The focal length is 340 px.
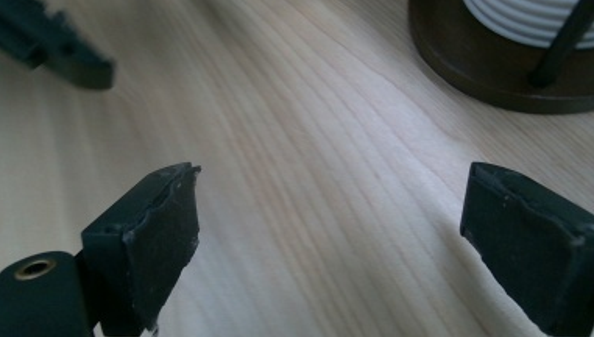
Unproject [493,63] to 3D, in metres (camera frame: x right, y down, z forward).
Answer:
(0.075, -0.040, 0.127)

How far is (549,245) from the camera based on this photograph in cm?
6.4

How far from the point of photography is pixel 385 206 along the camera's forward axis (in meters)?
0.13

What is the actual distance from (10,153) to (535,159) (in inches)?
10.78

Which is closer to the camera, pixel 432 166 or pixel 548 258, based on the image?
pixel 548 258

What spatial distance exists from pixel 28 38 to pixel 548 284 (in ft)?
0.51

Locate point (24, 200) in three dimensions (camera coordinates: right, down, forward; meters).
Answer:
(-0.151, 0.018, 0.188)

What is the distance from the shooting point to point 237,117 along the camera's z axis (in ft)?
0.55

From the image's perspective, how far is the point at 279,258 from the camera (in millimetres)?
135

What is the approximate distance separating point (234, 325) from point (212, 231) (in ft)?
0.13

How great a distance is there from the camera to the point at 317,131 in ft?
0.49

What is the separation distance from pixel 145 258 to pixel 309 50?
0.13 metres

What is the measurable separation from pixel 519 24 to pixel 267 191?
11.6 centimetres

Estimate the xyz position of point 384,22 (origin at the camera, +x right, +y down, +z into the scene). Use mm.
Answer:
(42, -71, 162)

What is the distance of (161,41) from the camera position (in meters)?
0.20

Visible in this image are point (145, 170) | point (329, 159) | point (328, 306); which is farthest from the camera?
point (145, 170)

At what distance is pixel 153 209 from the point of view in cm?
7.1

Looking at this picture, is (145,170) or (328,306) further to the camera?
(145,170)

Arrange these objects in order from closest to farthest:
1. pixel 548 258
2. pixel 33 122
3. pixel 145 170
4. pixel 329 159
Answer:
pixel 548 258 < pixel 329 159 < pixel 145 170 < pixel 33 122

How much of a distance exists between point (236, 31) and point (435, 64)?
10.9cm

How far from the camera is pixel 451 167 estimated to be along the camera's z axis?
0.13 meters

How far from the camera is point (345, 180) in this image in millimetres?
139
